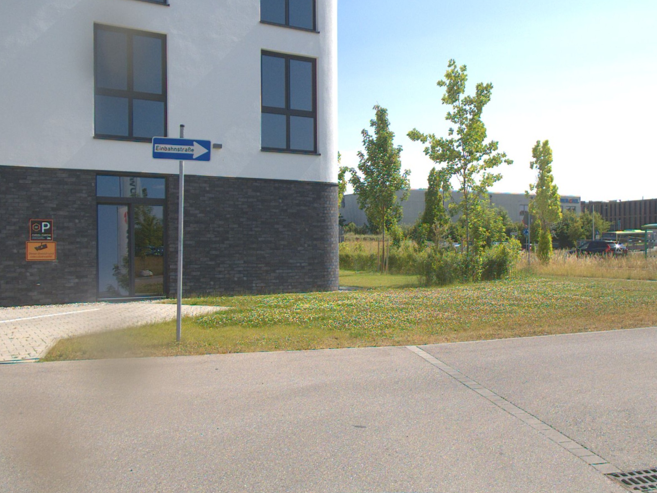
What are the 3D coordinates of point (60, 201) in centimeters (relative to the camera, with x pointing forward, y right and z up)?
(1538, -597, 97)

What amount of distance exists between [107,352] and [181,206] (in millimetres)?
8193

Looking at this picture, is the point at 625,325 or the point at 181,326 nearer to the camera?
the point at 625,325

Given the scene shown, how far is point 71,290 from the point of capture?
15.5 metres

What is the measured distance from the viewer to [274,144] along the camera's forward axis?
18.4 meters

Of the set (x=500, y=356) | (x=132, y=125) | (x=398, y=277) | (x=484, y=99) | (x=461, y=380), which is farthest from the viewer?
(x=398, y=277)

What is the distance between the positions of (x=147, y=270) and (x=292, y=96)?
5935 millimetres

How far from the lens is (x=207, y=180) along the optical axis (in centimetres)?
1702

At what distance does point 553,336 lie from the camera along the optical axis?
9.91 meters

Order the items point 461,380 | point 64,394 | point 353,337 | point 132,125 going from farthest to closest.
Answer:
point 132,125 → point 353,337 → point 461,380 → point 64,394

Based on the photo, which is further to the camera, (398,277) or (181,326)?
(398,277)

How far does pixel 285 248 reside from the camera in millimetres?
18004

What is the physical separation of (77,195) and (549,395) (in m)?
12.1

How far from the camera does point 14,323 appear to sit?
1217 centimetres

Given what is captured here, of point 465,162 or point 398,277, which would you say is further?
point 398,277

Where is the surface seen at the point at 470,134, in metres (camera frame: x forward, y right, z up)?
(21.61, 4.58, 3.44)

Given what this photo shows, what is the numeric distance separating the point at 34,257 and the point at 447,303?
901 cm

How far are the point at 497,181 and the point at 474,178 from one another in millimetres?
1200

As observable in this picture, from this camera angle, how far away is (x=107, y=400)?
645cm

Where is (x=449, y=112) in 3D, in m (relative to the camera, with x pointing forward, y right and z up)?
(21.63, 3.90, 4.13)

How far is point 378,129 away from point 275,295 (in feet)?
43.2

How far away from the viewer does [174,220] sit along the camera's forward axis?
16.6 metres

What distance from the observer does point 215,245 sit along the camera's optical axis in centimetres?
1711
